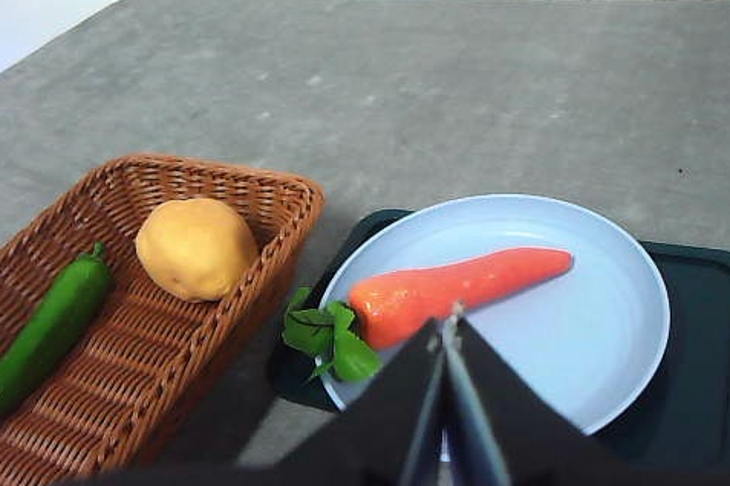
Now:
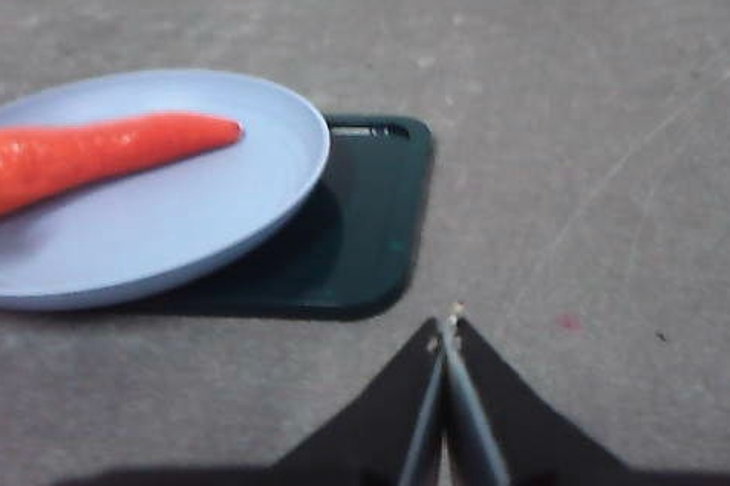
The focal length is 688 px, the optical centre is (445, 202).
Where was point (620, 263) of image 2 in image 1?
out of view
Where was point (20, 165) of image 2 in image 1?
[411, 309]
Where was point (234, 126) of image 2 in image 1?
[567, 255]
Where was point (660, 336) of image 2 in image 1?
out of view
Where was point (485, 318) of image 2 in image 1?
out of view
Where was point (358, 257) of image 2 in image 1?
[698, 427]
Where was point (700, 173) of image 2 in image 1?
out of view
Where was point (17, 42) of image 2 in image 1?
[362, 126]
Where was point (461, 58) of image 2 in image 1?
out of view
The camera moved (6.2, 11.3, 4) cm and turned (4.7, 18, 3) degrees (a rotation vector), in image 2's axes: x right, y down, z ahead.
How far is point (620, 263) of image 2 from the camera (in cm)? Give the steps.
Same point in image 1: out of view, so can't triangulate
Depth by eye ≈ 31.8 cm
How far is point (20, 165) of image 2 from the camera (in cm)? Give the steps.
Same point in image 1: (411, 309)
Lens distortion: small
Without the rotation = (411, 309) rotated by (-4.7, -18, -3) degrees = (189, 385)
Disparity in y = 385 - 165 = 220 px
Pixels from centre = 385 - 202 = 183 px
Depth = (focal length × move down - pixels from centre × move ahead) / disparity = (688 × 11.3 - 183 × 4) / 220 = (7774.4 - 732) / 220 = 7042.4 / 220 = 32.0 cm
